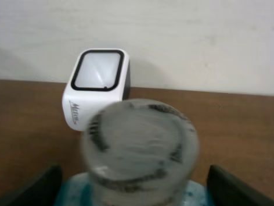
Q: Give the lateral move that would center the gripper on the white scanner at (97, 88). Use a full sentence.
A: Relative to the jaws, the side-to-side position of the white scanner at (97, 88) is 2.1 inches to the left.
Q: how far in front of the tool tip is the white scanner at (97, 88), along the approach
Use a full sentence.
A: The gripper's remaining advance to be level with the white scanner at (97, 88) is 7.2 inches.
